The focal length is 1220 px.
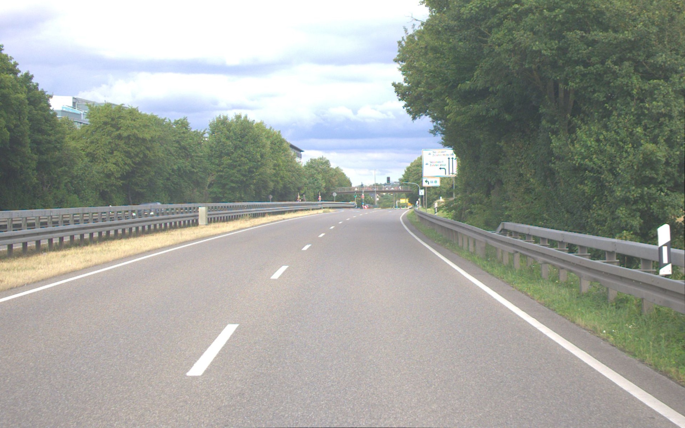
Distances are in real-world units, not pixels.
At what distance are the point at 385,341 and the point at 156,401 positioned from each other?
408 centimetres

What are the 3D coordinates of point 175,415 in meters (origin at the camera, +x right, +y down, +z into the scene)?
(-1.14, 1.41, 8.44)

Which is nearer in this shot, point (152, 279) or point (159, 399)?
point (159, 399)

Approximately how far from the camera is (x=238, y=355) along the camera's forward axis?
37.5 ft

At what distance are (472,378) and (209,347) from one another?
9.87 ft

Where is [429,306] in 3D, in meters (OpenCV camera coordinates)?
(1.20, 1.29, 16.43)

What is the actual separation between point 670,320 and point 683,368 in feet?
11.5

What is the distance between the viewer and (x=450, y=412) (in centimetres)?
854

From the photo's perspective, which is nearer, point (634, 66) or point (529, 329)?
point (529, 329)

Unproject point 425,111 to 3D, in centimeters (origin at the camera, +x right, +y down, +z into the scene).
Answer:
(367, -421, 5246)

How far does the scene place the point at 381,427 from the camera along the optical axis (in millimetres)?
7999

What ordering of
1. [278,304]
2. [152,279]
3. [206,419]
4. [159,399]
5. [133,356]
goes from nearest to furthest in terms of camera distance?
[206,419]
[159,399]
[133,356]
[278,304]
[152,279]

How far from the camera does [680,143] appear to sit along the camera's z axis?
2406cm

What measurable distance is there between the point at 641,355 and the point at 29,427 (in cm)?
622

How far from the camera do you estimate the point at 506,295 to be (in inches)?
729

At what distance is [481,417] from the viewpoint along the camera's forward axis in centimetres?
840

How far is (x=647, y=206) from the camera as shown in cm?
2407

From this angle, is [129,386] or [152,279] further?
[152,279]

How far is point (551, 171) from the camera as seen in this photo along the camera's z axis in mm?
33591

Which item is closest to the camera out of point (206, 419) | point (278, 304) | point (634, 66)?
point (206, 419)

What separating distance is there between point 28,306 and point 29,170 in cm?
5938

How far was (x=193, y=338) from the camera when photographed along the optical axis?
12.8 metres

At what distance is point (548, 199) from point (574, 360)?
25.2 metres
